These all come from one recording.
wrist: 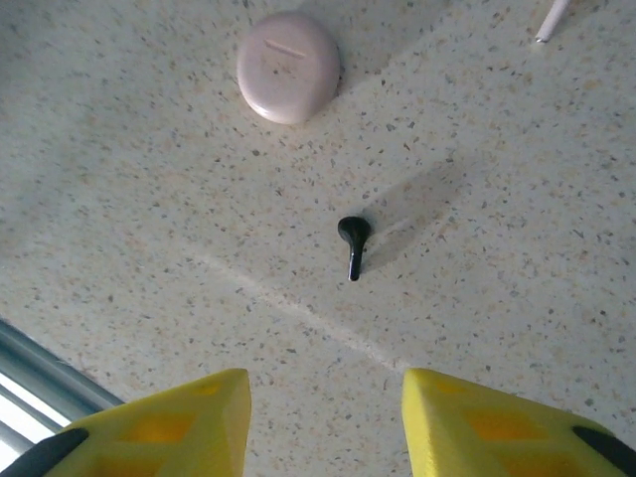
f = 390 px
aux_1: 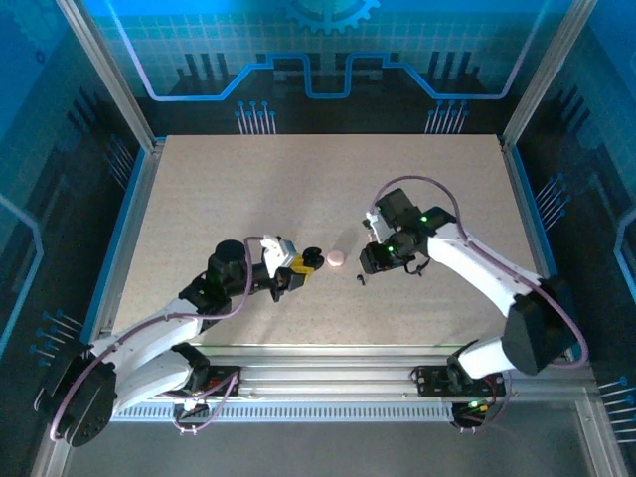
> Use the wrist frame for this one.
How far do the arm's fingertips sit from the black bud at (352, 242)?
About 10.5 cm
